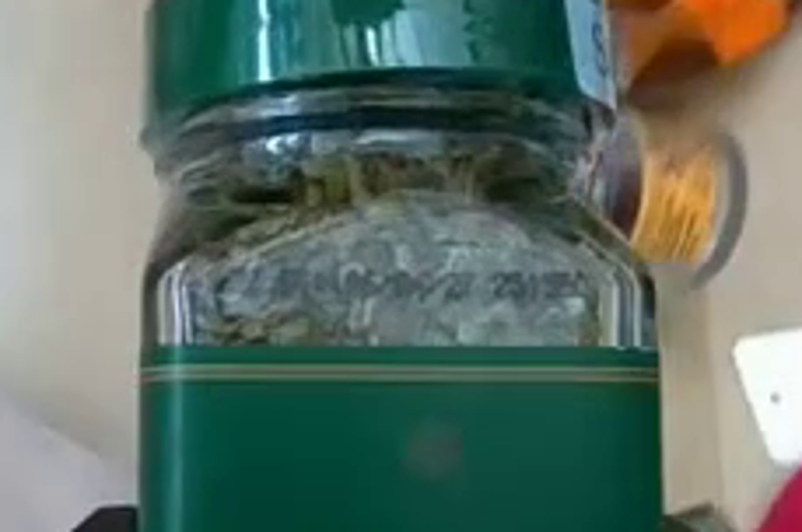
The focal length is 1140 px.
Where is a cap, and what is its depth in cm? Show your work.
Pixel: (365, 5)
Edges: (149, 39), (600, 8)
Size in pixels = sqrt((600 - 149)**2 + (39 - 8)**2) = 452 px
True size ~ 3.9 cm
Depth = focal length * true size / size in pixels = 1140 * 3.9 / 452 = 9.8 cm
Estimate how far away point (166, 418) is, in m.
0.09
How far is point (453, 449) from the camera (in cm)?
8.7
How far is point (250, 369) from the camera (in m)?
0.09
